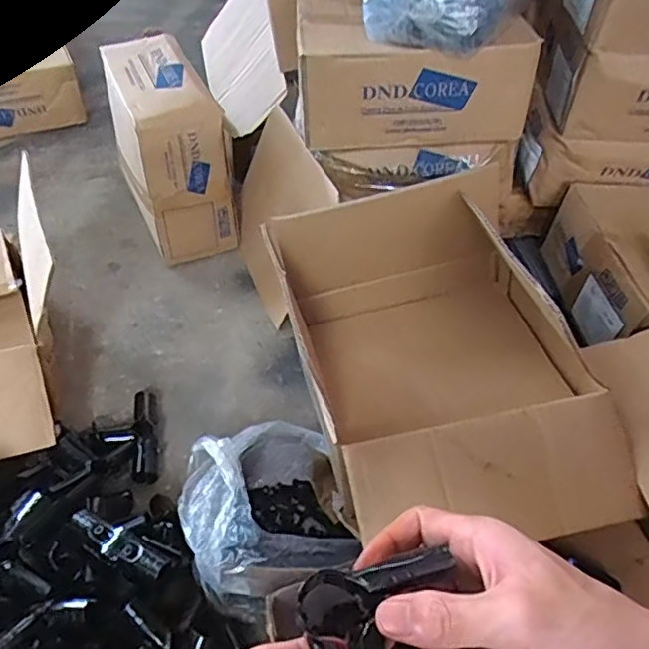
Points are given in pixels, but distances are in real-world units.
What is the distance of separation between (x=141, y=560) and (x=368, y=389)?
33.8 cm

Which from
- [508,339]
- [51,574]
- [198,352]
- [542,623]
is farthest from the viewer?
[198,352]

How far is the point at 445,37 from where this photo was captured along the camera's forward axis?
0.781 meters

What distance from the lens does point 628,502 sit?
627mm

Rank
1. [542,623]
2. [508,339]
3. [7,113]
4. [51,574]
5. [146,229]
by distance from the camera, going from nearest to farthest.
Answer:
[542,623], [51,574], [508,339], [146,229], [7,113]

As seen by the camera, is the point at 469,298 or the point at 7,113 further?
the point at 7,113

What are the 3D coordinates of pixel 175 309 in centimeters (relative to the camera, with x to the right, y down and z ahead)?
(-25.6, -2.7, 103.5)

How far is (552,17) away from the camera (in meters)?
0.988

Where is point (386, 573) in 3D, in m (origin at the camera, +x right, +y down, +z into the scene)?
(0.031, 0.125, 0.301)

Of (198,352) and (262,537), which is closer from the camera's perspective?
(262,537)

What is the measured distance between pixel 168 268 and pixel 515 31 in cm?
69.0

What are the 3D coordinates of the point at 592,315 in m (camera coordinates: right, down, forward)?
(0.385, -0.014, 0.863)

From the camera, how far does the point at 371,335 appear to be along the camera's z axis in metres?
0.845

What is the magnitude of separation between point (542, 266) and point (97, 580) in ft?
2.650

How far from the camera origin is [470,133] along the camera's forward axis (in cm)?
89.3

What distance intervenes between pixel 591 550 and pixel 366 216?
526mm

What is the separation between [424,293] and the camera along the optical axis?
0.904 m

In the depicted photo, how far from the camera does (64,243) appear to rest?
113.7 cm

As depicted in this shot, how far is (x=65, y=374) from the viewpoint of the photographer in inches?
36.36

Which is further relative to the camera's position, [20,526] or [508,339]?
[508,339]

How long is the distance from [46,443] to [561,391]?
65.5 centimetres

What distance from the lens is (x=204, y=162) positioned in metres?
0.989

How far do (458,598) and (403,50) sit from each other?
0.727 m
